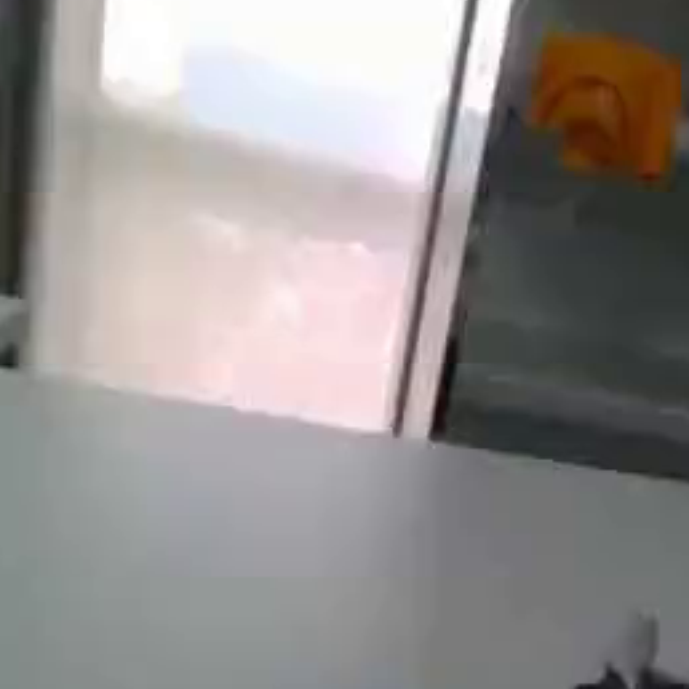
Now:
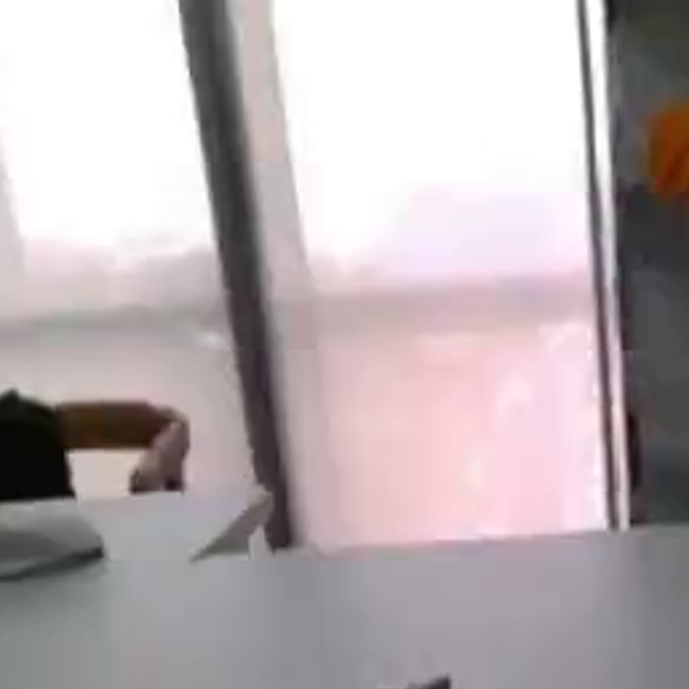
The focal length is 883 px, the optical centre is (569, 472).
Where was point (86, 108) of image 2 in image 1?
out of view
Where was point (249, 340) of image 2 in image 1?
[8, 143]
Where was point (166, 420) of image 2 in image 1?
out of view
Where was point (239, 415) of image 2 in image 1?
out of view
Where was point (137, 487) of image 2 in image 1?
out of view
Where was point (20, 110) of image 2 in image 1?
out of view
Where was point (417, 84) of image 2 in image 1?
out of view
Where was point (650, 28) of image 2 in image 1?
out of view
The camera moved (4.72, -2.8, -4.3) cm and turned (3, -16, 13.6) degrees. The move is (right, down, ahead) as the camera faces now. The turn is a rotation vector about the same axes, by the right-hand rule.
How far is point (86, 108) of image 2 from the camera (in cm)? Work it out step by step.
Same point in image 1: out of view, so can't triangulate
Depth ≈ 167.9 cm
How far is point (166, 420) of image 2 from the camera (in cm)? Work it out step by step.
Same point in image 1: out of view, so can't triangulate
Depth ≈ 162.8 cm
